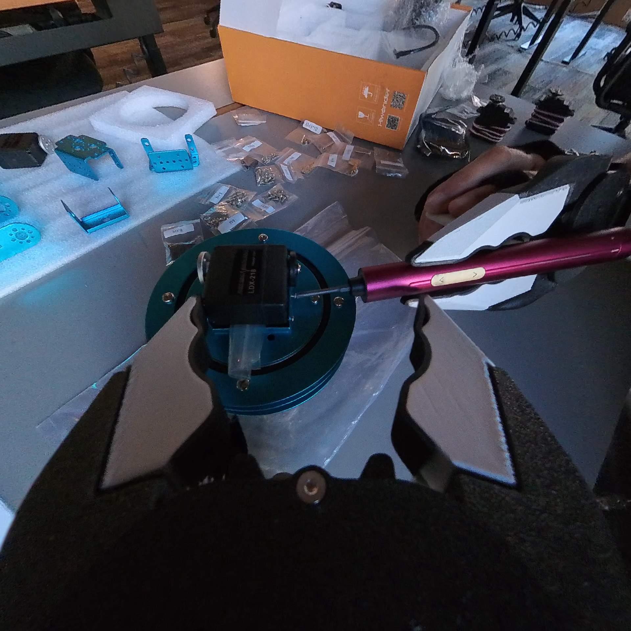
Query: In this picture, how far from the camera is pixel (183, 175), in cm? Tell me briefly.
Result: 32.2 cm, roughly.
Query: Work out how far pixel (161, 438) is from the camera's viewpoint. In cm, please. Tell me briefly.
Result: Depth: 6.4 cm.
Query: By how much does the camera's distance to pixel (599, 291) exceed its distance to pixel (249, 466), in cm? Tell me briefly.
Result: The gap is 21.1 cm.
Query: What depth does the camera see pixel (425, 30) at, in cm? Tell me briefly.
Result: Somewhere near 41.1 cm.
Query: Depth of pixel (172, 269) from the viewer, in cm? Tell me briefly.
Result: Maybe 16.4 cm.
